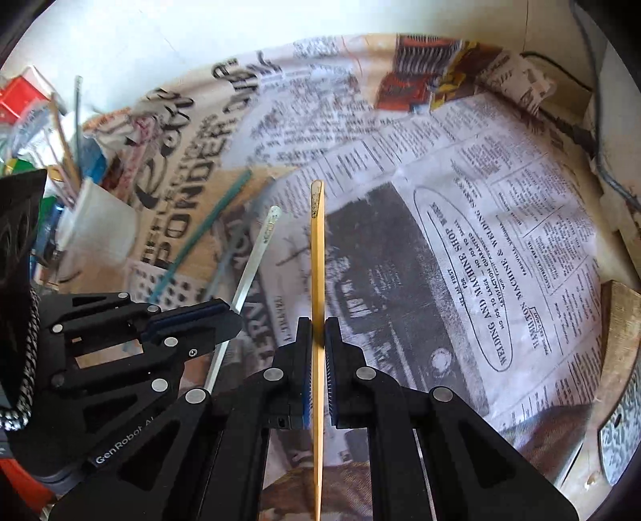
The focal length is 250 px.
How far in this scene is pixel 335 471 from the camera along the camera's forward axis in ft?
0.39

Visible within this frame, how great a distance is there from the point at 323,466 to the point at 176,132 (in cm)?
43.4

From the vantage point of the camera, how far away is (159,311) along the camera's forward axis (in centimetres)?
12.0

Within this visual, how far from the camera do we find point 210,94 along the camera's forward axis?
281mm

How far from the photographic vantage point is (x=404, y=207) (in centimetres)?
15.5

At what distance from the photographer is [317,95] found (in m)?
0.22

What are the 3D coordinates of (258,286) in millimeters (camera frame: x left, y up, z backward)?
(39, -15, -174)

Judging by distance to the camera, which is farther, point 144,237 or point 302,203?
point 144,237

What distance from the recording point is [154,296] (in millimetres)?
206

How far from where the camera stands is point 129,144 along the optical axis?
1.165 feet

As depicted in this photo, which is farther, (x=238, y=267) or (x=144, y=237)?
(x=144, y=237)

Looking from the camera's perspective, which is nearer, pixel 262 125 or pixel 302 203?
pixel 302 203

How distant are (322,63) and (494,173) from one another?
0.725 ft

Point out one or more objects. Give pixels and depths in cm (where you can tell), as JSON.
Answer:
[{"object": "yellow stick-like utensil", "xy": [317, 249], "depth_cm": 13.0}, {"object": "white cup", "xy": [100, 229]}]

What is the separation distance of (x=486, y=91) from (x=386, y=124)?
134mm

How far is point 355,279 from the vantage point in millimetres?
152

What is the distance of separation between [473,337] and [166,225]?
0.947ft

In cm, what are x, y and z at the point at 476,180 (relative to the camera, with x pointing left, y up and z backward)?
(-12.0, 6.2, -14.5)
